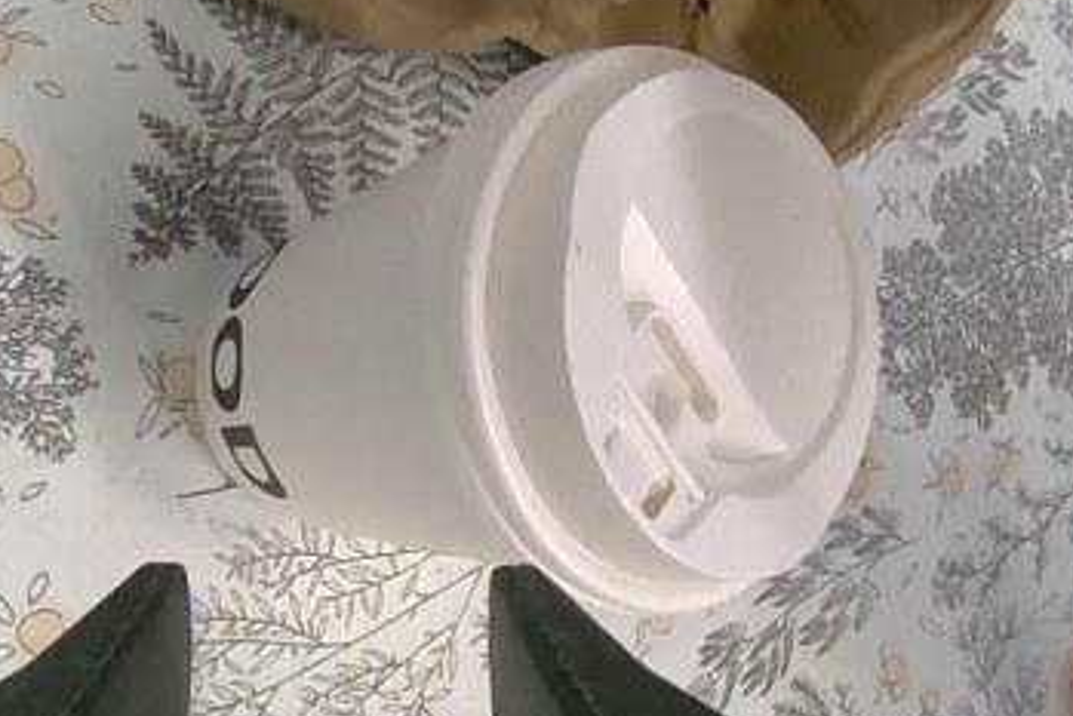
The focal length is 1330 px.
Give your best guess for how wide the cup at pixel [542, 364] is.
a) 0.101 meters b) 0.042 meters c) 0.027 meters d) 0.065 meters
a
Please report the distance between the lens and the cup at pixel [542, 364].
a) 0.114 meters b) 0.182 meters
b
